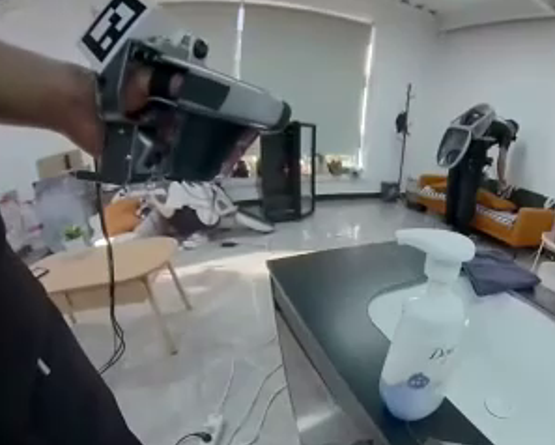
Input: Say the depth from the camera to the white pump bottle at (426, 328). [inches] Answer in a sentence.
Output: The estimated depth of the white pump bottle at (426, 328) from the camera is 6.5 in.
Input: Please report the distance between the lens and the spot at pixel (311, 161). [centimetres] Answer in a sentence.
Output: The spot at pixel (311, 161) is at a depth of 334.4 cm.
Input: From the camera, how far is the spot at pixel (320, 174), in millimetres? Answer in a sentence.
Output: The estimated depth of the spot at pixel (320, 174) from the camera is 3955 mm.
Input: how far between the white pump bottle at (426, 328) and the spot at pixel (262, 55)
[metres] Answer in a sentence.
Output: As the crow flies, the white pump bottle at (426, 328) to the spot at pixel (262, 55) is 3.964 m.
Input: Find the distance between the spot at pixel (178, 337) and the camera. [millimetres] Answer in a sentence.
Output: In camera coordinates, the spot at pixel (178, 337) has a depth of 1513 mm.
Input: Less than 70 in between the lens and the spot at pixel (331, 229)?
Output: No
